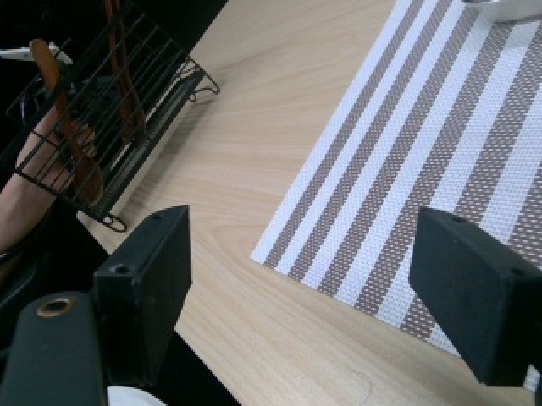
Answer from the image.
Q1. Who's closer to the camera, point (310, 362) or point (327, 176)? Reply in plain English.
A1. The nearer to the camera, of point (310, 362) and point (327, 176), is point (310, 362).

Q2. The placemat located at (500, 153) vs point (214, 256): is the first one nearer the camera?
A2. Yes

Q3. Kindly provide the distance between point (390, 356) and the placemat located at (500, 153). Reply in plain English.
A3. The real-world distance between point (390, 356) and the placemat located at (500, 153) is approximately 90 millimeters.

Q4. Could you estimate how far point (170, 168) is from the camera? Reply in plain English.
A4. The estimated depth of point (170, 168) from the camera is 403 millimeters.

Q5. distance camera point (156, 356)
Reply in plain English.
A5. The z-distance from the camera to point (156, 356) is 76 millimeters.

